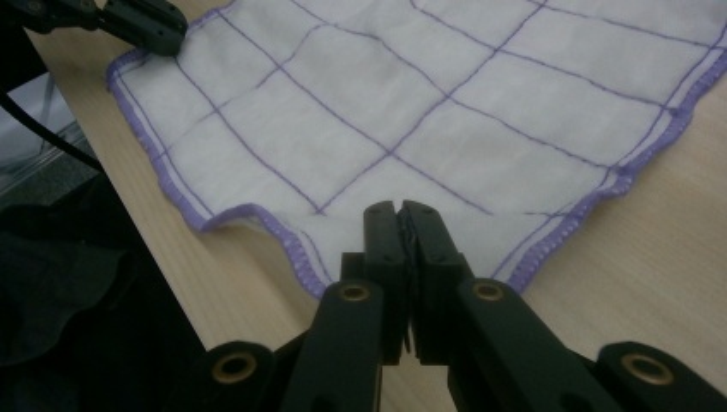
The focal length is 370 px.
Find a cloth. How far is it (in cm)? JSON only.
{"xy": [446, 103], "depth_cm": 18.7}
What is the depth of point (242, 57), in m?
0.23
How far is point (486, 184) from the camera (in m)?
0.16
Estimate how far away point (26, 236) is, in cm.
29.9
